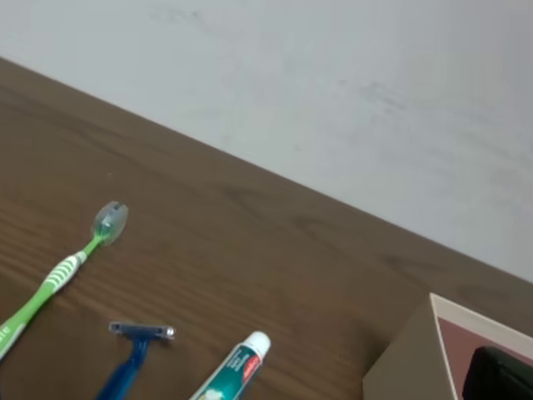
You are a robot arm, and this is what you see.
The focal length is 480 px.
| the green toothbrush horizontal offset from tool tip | Left: 9.1 cm. |
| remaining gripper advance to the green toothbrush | 28.0 cm. |
